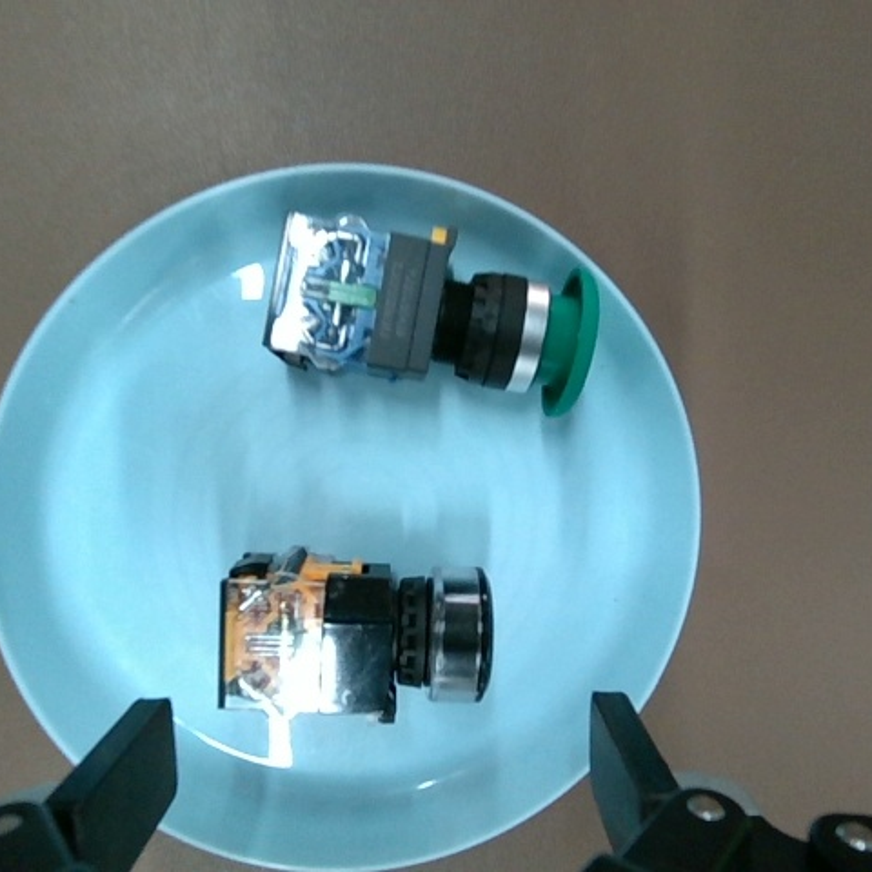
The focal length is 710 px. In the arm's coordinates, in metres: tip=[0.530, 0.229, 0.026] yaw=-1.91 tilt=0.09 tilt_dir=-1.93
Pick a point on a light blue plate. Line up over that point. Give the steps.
Light blue plate: at (160, 449)
Where the gripper would land: (385, 694)
Error right in the image: about -0.058 m
Error up in the image: about 0.059 m
Image right, in the arm's axes = (cos(yaw), sin(yaw)) = (cos(-1.91), sin(-1.91)) = (-0.333, -0.943)
Image up, in the arm's axes = (-sin(yaw), cos(yaw)) = (0.943, -0.333)
Move = error right * image right + error up * image up = -0.058 * (-0.333, -0.943) + 0.059 * (0.943, -0.333) = (0.075, 0.035) m
Target = tip + move = (0.530, 0.229) + (0.075, 0.035) = (0.605, 0.264) m
Distance to move = sqrt(0.075^2 + 0.035^2) = 0.083 m
Already lined up (within 0.02 m)? 0.083 >= 0.02, so no
